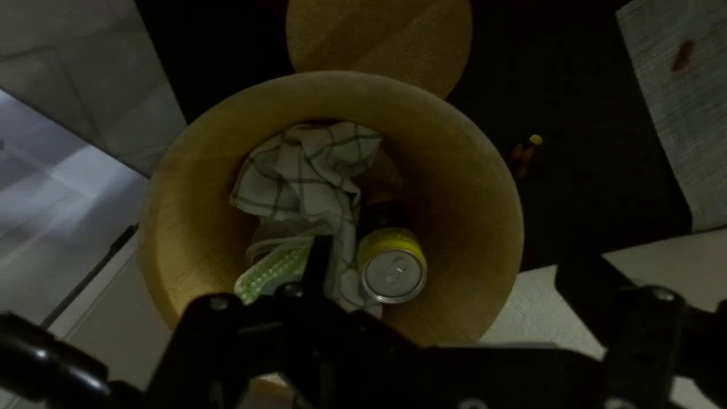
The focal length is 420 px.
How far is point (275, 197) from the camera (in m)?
0.378
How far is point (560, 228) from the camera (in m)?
0.525
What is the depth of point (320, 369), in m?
0.099
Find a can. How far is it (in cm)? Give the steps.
Position in the image: (392, 262)
Endpoints: (356, 258), (420, 247)
Span in the image = √((420 − 356)² + (258 − 247)²) = 65 px
Actual span ≈ 5.5 cm
Distance from the camera = focal length × actual span ÷ span in the image = 420 × 5.5 ÷ 65 = 35.5 cm
